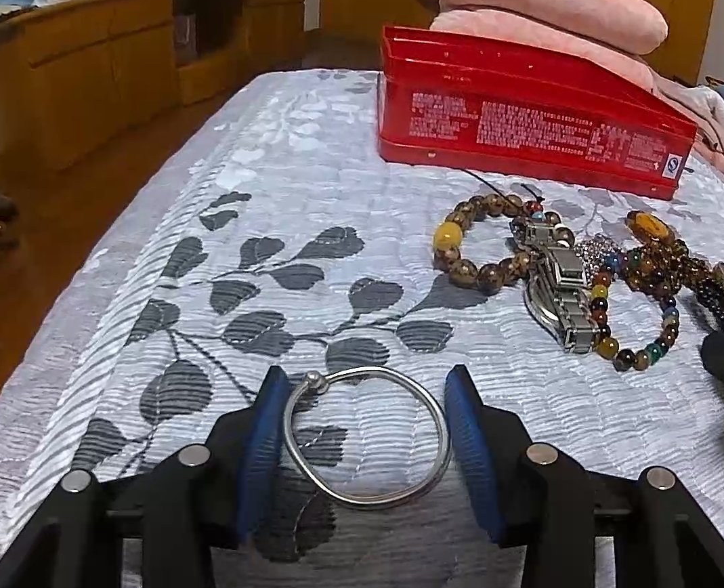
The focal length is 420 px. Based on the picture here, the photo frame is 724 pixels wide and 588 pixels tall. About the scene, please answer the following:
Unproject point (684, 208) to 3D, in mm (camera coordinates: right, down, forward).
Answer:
(255, -63, 252)

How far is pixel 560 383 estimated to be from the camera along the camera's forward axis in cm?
13.3

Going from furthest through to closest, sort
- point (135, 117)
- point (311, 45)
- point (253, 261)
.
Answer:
point (311, 45), point (135, 117), point (253, 261)

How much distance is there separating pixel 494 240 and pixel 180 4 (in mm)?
2142

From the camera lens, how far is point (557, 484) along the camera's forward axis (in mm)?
67

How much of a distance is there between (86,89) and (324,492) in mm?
1618

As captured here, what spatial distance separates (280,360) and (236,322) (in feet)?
0.080

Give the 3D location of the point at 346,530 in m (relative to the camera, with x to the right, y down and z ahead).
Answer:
(-0.004, 0.060, 0.094)

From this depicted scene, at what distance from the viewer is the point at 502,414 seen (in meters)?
0.093

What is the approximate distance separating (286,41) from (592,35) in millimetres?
2133

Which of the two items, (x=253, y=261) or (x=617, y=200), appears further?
(x=617, y=200)

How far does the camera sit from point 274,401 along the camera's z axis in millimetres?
102

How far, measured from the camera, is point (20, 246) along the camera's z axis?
978mm

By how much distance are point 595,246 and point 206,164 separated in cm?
23.1

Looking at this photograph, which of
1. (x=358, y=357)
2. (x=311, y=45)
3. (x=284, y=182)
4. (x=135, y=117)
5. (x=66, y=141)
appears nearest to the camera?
(x=358, y=357)

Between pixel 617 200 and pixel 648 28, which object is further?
pixel 648 28

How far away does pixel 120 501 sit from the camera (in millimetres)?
64

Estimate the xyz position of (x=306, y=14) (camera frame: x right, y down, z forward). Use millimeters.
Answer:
(-524, -2558, 3185)

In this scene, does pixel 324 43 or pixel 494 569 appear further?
pixel 324 43

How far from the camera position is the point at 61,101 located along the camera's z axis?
103.9 cm

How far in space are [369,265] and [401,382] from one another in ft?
0.202

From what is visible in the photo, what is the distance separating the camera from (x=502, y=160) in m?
0.252

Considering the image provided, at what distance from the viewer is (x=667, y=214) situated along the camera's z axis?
0.787 feet
